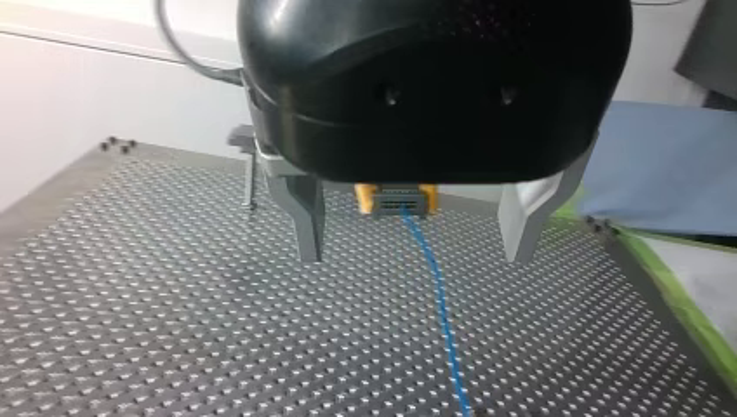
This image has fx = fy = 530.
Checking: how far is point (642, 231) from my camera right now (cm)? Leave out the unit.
88.0
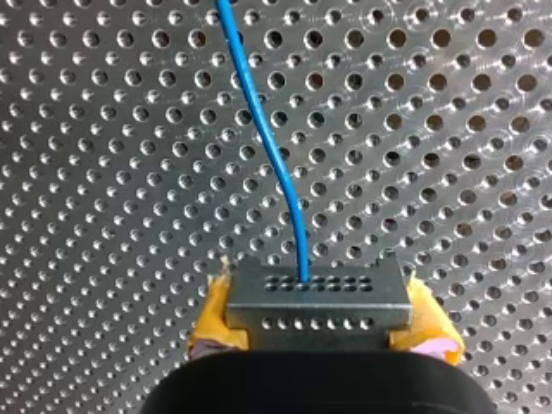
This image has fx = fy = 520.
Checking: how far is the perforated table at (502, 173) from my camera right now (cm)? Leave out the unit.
25.9
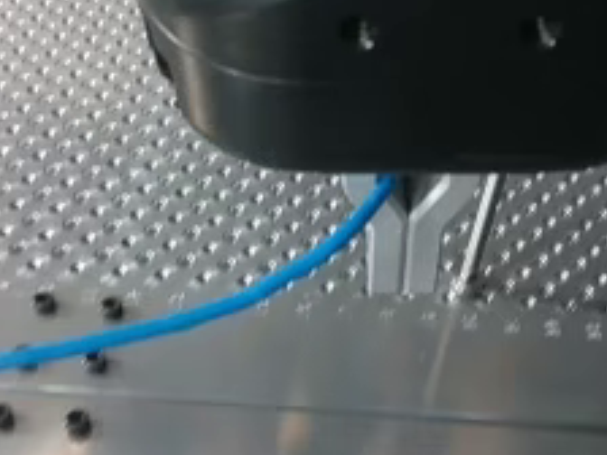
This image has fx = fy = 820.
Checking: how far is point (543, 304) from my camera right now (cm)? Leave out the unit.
40.0
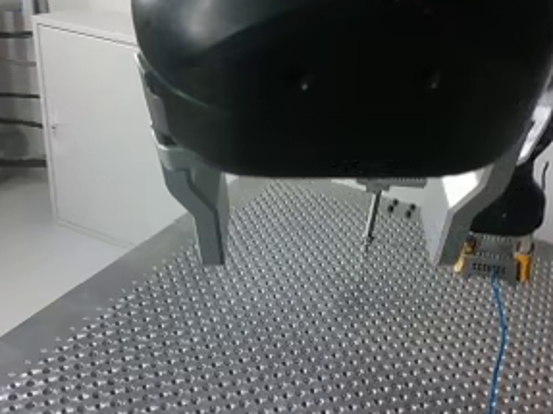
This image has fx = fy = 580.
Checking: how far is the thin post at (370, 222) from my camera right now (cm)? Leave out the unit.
84.2
